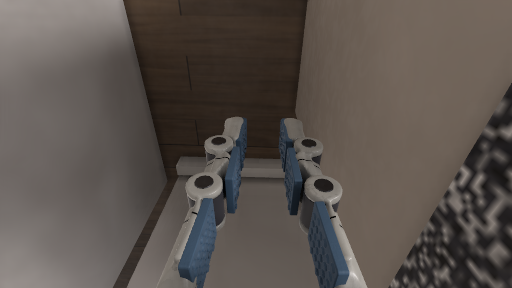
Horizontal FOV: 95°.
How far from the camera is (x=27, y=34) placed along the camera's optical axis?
1.635 feet

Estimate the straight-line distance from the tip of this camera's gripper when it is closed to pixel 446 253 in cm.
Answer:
13.7

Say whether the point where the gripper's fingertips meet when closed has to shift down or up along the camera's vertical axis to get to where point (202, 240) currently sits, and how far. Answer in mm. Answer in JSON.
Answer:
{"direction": "down", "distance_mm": 29}

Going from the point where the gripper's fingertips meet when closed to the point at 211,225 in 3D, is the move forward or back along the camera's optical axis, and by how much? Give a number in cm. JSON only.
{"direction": "back", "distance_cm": 5.3}

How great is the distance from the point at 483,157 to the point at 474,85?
71 millimetres

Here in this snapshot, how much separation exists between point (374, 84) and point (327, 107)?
218 millimetres

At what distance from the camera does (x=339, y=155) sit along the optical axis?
1.463 ft

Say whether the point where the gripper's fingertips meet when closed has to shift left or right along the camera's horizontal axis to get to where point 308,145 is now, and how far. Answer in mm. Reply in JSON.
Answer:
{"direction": "right", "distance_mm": 22}

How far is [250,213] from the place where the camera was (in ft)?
3.205

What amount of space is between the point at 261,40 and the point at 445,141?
2.671 ft

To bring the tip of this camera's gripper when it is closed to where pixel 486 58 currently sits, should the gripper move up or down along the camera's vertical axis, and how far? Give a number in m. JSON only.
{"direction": "up", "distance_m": 0.060}

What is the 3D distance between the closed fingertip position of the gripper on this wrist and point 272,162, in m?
1.028

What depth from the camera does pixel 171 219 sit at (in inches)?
37.21

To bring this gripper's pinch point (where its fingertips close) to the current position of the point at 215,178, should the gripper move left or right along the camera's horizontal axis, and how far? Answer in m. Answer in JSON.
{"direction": "left", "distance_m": 0.021}

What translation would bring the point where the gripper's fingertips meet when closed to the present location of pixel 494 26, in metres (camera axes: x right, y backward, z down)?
(0.152, -0.014, -0.080)

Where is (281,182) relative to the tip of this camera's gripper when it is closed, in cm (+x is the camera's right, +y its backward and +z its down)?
(12.0, -100.2, 18.5)

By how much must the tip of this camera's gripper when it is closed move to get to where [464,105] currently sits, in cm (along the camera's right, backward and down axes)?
(15.2, -3.6, -3.1)

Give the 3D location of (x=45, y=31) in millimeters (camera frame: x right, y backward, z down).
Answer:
(-483, -540, -258)

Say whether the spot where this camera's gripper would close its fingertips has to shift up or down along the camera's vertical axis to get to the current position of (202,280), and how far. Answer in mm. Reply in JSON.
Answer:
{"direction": "down", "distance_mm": 44}

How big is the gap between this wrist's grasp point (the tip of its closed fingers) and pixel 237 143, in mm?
19
